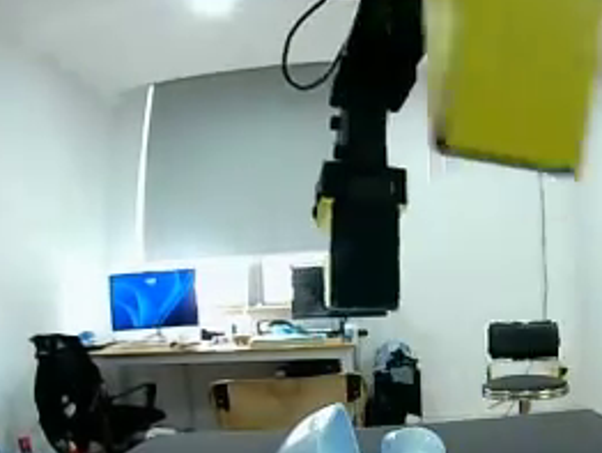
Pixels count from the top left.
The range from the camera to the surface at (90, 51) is 2.69 m.
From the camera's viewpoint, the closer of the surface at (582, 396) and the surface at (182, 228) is the surface at (582, 396).
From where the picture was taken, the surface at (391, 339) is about 2.76 m away.
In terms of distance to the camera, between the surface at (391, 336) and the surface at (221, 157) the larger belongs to the surface at (221, 157).
